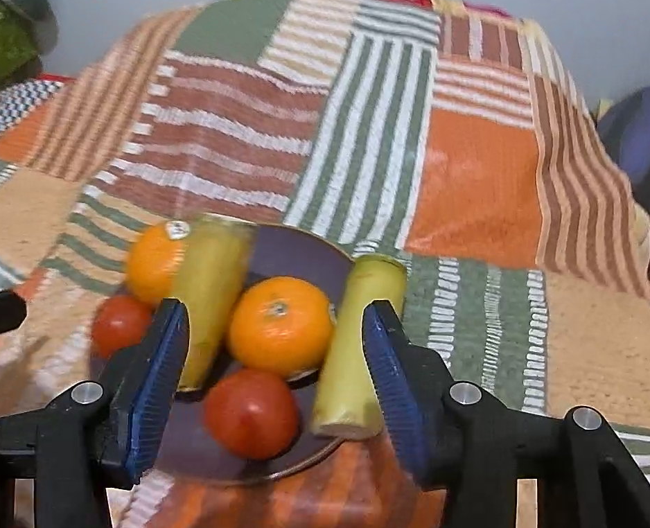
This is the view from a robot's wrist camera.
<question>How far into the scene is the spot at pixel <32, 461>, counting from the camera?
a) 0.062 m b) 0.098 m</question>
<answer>a</answer>
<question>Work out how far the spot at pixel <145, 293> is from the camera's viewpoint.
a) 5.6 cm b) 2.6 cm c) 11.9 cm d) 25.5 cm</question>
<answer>d</answer>
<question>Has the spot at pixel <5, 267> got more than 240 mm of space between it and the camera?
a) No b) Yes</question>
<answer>b</answer>
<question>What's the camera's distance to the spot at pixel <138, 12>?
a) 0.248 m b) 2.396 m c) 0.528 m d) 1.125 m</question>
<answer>d</answer>
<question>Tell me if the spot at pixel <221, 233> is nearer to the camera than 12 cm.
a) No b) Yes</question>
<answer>a</answer>
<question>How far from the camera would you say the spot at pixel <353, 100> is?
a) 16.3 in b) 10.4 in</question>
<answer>a</answer>
